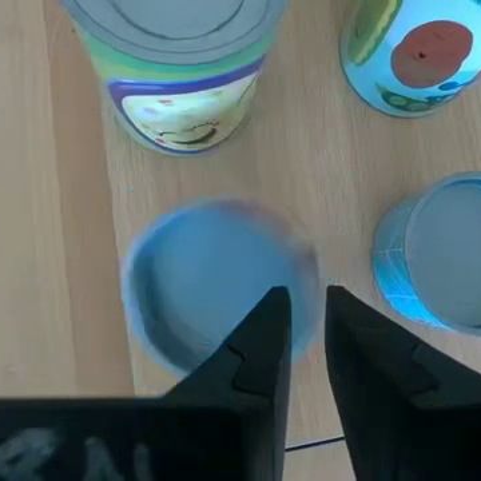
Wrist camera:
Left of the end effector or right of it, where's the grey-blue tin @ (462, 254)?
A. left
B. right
B. right
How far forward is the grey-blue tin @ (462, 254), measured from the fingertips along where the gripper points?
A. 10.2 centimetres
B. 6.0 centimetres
B. 6.0 centimetres
